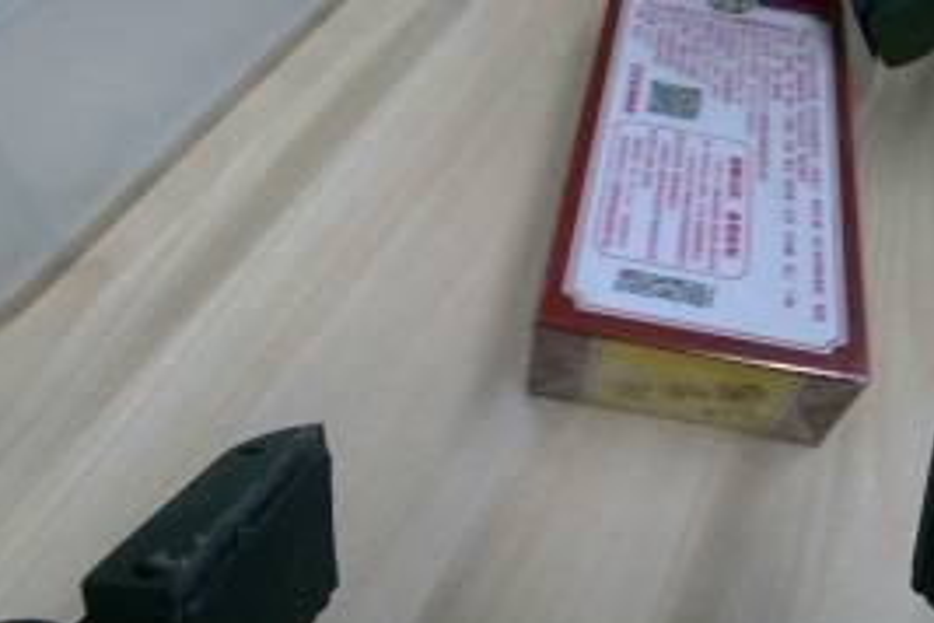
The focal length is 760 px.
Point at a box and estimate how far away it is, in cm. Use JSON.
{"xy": [701, 306], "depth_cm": 13.4}
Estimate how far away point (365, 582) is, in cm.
12.9
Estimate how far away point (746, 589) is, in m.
0.134
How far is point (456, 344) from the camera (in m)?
0.155
